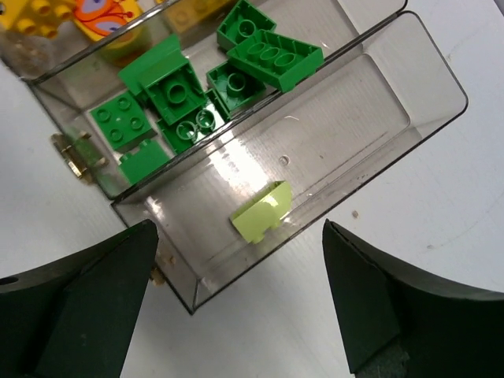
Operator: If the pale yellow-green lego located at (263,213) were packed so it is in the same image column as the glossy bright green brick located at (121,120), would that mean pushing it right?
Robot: no
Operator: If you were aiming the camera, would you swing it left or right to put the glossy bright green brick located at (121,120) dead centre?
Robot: left
